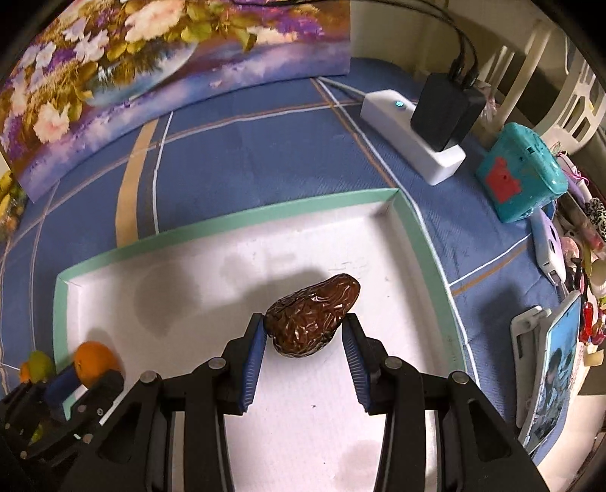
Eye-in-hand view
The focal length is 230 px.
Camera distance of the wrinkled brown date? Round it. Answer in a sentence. The camera depth at the wrinkled brown date is 0.10 meters.
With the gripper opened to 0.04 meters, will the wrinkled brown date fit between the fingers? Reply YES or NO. YES
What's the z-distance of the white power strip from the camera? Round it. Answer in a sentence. Seen from the camera, the white power strip lies at a depth of 0.18 meters.
